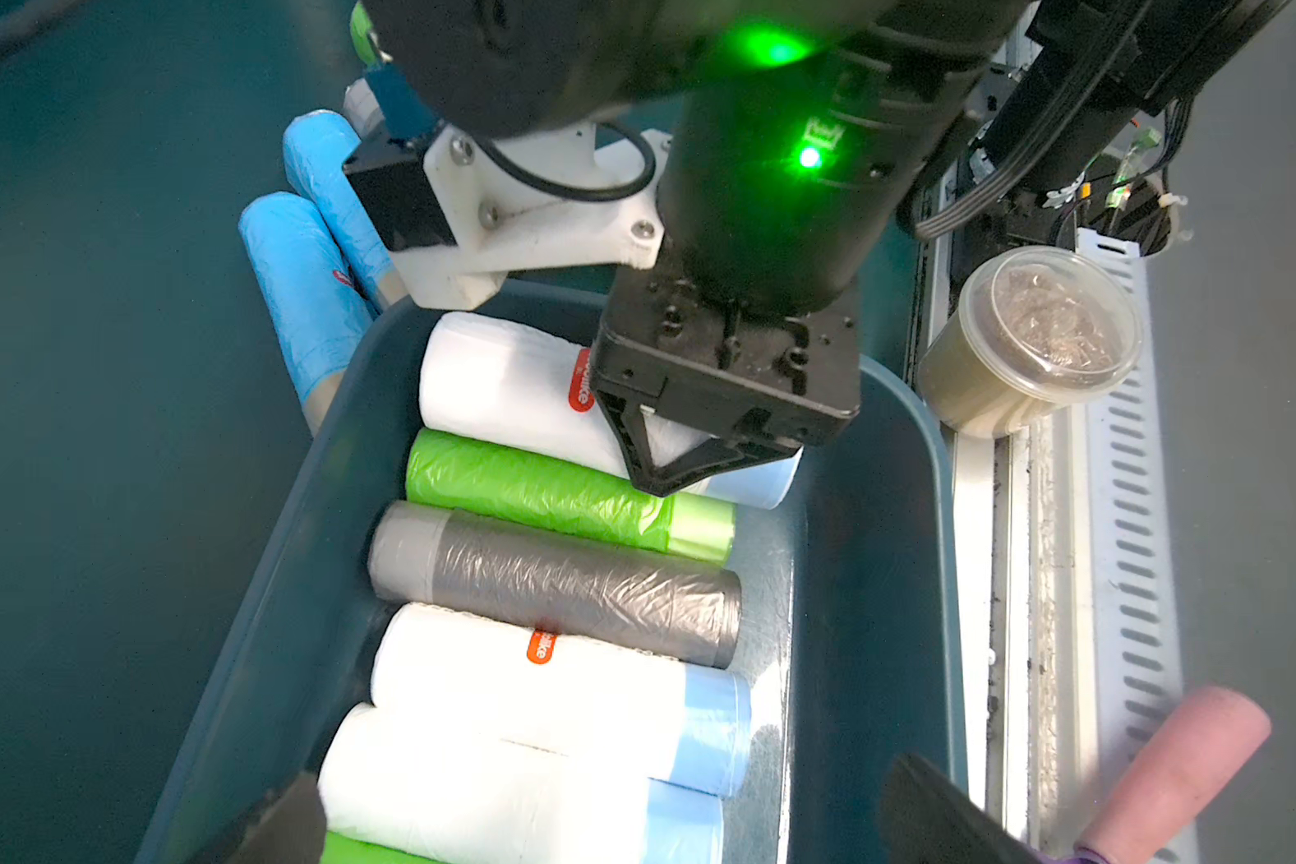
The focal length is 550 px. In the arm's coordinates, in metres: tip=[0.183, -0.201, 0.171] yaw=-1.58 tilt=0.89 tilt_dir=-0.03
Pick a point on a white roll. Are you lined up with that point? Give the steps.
White roll: at (611, 840)
Where the gripper would land if lowered vertically: (583, 745)
Error right in the picture ≈ 0.010 m
Error up in the picture ≈ -0.028 m
Picture right, in the arm's axes = (cos(yaw), sin(yaw)) = (cos(-1.58), sin(-1.58)) = (-0.009, -1.000)
Picture up, in the arm's axes = (-sin(yaw), cos(yaw)) = (1.000, -0.009)
Move = error right · picture right + error up · picture up = 0.010 · (-0.009, -1.000) + (-0.028) · (1.000, -0.009) = (-0.028, -0.010) m
Target = tip + move = (0.183, -0.201) + (-0.028, -0.010) = (0.155, -0.211) m
Distance to move = √((-0.028)² + (-0.010)²) = 0.030 m
Lined up (within 0.02 m)? 0.030 ≥ 0.02, so no
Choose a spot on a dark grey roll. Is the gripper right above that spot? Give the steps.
Dark grey roll: at (468, 562)
Where the gripper would land if lowered vertically: (583, 745)
Error right in the picture ≈ -0.048 m
Error up in the picture ≈ 0.065 m
Picture right, in the arm's axes = (cos(yaw), sin(yaw)) = (cos(-1.58), sin(-1.58)) = (-0.009, -1.000)
Picture up, in the arm's axes = (-sin(yaw), cos(yaw)) = (1.000, -0.009)
Move = error right · picture right + error up · picture up = -0.048 · (-0.009, -1.000) + 0.065 · (1.000, -0.009) = (0.065, 0.047) m
Target = tip + move = (0.183, -0.201) + (0.065, 0.047) = (0.248, -0.154) m
Distance to move = √(0.065² + 0.047²) = 0.080 m
Lined up (within 0.02 m)? 0.080 ≥ 0.02, so no
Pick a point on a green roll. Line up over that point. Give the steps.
Green roll: at (463, 473)
Where the gripper would land if lowered vertically: (583, 745)
Error right in the picture ≈ -0.053 m
Error up in the picture ≈ 0.103 m
Picture right, in the arm's axes = (cos(yaw), sin(yaw)) = (cos(-1.58), sin(-1.58)) = (-0.009, -1.000)
Picture up, in the arm's axes = (-sin(yaw), cos(yaw)) = (1.000, -0.009)
Move = error right · picture right + error up · picture up = -0.053 · (-0.009, -1.000) + 0.103 · (1.000, -0.009) = (0.103, 0.052) m
Target = tip + move = (0.183, -0.201) + (0.103, 0.052) = (0.286, -0.149) m
Distance to move = √(0.103² + 0.052²) = 0.115 m
Lined up before moving (within 0.02 m)? 0.115 ≥ 0.02, so no
